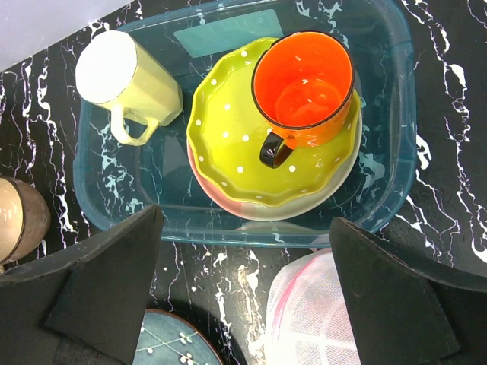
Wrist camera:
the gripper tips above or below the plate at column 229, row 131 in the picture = below
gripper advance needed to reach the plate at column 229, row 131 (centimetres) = 20.1
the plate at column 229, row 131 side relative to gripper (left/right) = left
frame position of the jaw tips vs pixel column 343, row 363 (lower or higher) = higher
